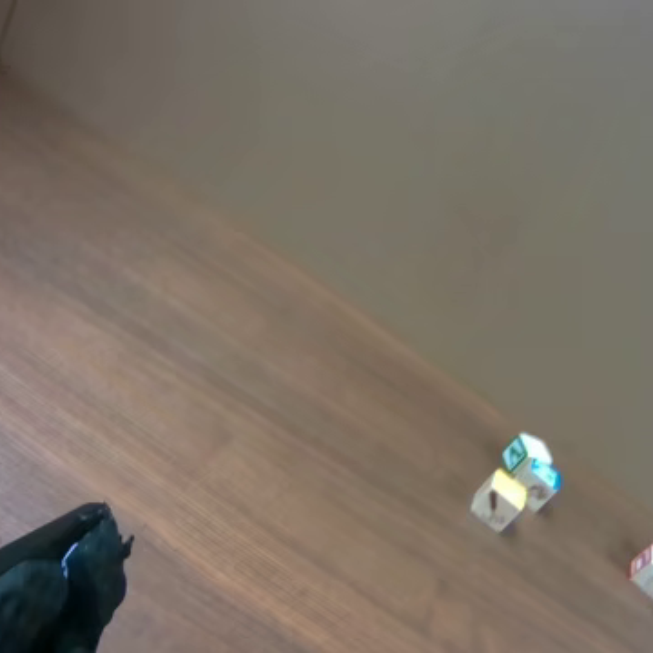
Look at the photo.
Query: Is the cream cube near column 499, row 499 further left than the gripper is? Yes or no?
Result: No
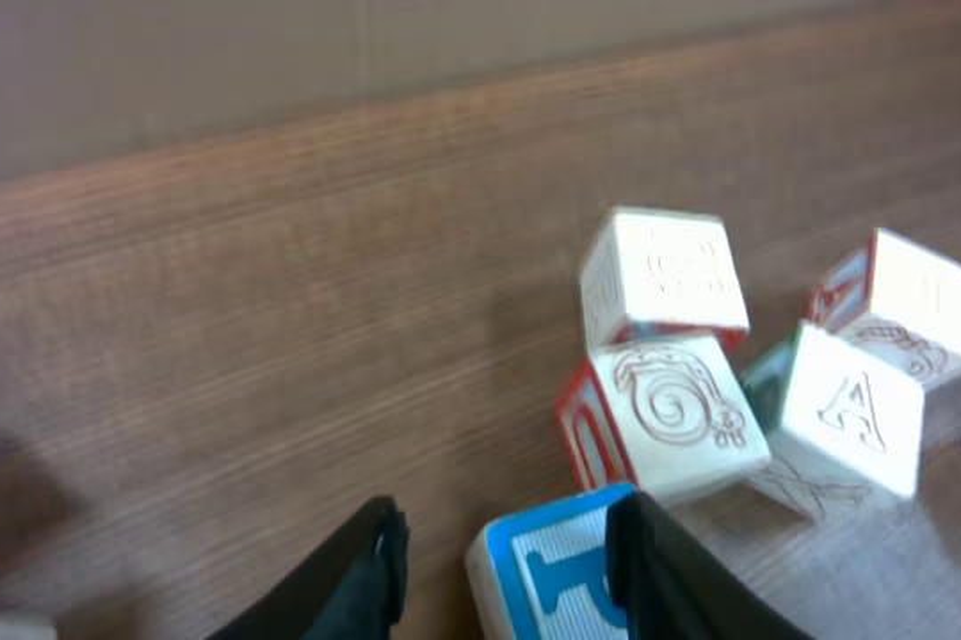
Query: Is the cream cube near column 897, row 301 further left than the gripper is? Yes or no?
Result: No
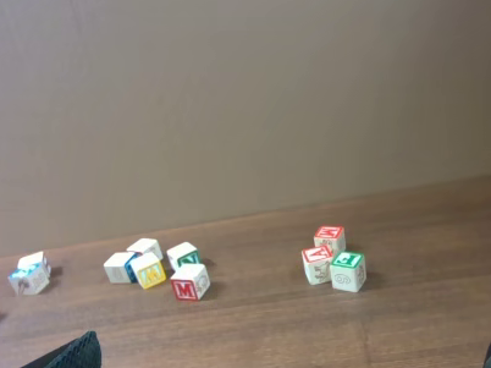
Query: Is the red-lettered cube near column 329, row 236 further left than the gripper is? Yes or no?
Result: No
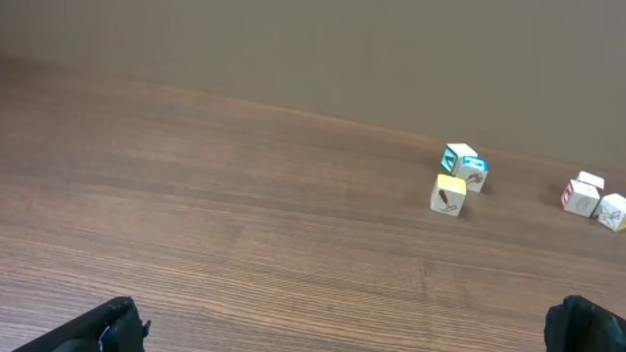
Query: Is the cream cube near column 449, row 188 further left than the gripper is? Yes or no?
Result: No
